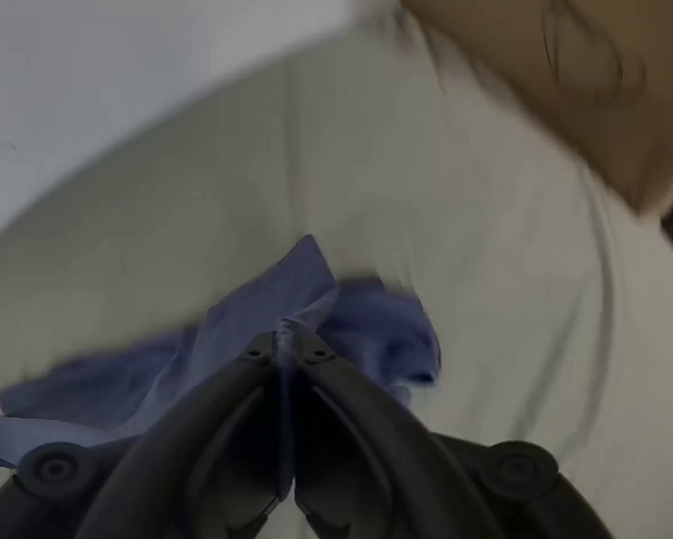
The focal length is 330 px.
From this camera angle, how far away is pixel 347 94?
0.427m

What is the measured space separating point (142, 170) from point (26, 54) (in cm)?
34.4

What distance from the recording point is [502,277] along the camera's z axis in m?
0.283

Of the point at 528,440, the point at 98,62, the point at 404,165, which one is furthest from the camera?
the point at 98,62

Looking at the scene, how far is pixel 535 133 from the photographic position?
0.331m

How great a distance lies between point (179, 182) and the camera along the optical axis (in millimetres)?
435

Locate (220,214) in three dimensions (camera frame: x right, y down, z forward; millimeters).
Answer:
(-146, -66, 389)

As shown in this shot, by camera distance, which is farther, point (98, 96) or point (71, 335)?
point (98, 96)

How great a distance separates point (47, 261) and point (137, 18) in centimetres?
48.4

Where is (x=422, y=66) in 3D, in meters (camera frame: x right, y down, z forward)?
(0.140, -0.293, 0.418)

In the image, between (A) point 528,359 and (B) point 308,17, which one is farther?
(B) point 308,17

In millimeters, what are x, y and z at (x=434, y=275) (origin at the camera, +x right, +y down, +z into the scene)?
(91, 8, 300)

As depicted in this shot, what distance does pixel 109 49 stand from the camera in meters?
0.393

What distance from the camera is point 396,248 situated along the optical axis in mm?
319

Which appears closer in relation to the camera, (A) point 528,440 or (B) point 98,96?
(A) point 528,440

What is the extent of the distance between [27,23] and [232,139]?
1.506 feet

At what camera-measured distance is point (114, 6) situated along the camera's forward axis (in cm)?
33.1

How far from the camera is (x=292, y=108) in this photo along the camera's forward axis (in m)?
0.440

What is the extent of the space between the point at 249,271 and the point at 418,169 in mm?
218

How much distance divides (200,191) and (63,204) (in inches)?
15.31

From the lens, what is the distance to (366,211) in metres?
0.343

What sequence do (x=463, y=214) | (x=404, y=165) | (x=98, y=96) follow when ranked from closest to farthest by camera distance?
(x=463, y=214), (x=404, y=165), (x=98, y=96)

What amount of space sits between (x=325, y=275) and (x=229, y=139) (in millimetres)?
281
